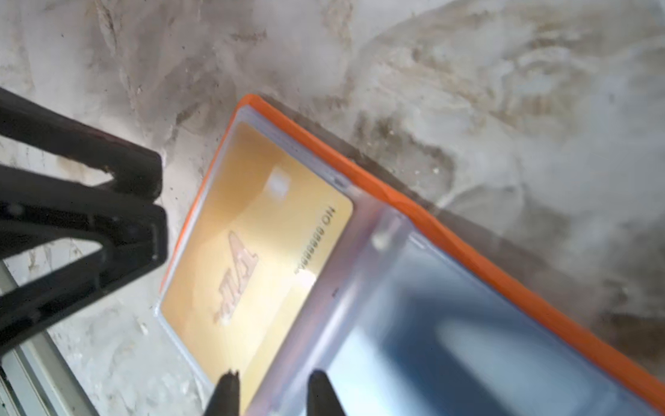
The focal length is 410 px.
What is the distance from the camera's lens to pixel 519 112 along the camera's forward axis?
0.114 metres

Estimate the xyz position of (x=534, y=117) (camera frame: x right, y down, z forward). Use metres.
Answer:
(0.052, -0.023, 0.112)

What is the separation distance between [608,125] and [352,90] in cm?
6.8

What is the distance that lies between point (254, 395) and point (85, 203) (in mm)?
92

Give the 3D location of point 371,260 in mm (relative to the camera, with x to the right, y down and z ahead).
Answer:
(11, 14, 127)

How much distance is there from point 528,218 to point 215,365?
0.115m

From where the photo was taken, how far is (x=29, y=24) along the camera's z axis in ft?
0.753

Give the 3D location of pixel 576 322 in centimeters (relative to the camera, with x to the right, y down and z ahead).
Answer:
(5.9, 2.6, 11.3)

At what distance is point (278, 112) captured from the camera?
0.472ft

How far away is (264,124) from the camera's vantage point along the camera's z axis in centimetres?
14.1

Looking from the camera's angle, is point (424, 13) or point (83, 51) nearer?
point (424, 13)

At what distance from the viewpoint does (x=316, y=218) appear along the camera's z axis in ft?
0.426

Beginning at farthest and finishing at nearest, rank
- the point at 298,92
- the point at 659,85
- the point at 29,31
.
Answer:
the point at 29,31 > the point at 298,92 > the point at 659,85

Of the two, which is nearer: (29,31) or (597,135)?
(597,135)

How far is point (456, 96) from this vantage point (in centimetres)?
12.0

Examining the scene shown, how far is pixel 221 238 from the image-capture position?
0.148 m

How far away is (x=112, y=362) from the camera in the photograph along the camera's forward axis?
0.665ft

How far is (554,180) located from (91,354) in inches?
8.92

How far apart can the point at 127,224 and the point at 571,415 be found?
11.0 centimetres

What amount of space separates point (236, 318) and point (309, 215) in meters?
0.047

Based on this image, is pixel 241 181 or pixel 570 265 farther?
pixel 241 181

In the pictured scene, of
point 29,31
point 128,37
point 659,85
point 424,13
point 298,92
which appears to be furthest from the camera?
point 29,31

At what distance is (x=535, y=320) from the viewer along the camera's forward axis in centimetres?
10.9
